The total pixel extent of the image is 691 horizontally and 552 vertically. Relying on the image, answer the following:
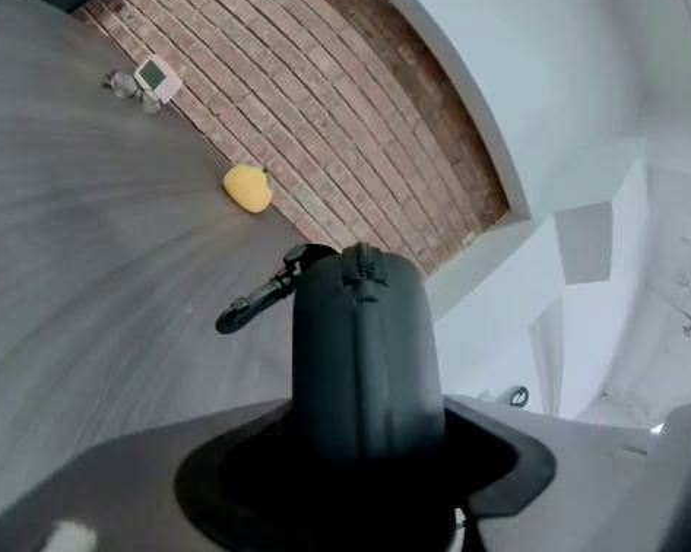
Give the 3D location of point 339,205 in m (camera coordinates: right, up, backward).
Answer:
(-0.020, 0.215, -0.660)

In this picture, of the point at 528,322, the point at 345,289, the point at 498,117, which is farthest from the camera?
the point at 528,322

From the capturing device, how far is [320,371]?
77mm

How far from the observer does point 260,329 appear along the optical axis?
0.21m

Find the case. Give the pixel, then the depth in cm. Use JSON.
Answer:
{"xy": [361, 346], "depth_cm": 7.3}

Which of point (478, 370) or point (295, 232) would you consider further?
point (478, 370)

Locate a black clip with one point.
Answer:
[257, 303]

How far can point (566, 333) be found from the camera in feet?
3.19

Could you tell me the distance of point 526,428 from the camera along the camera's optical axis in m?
0.05

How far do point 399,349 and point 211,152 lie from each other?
626 mm

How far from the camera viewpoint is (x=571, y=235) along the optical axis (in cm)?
57.5

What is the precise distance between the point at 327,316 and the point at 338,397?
0.03m

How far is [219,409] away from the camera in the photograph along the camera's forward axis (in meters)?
0.12

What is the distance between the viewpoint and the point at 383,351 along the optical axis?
73 millimetres

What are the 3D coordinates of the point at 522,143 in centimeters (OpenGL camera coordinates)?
(54.5, 43.8, -51.8)

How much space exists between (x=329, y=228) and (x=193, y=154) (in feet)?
1.34

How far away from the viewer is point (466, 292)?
25.14 inches

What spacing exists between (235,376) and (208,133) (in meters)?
0.67

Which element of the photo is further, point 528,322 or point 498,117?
point 528,322
